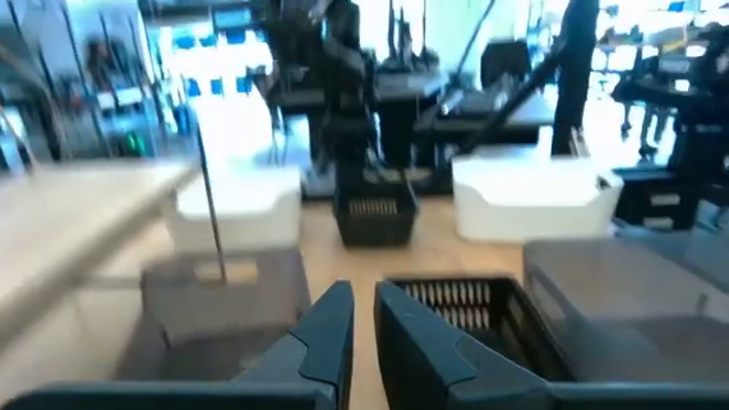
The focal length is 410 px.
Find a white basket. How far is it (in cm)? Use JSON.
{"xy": [501, 187], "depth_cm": 58.5}
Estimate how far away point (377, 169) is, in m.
0.730
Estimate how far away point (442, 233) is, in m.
0.581
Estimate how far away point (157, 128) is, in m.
2.937
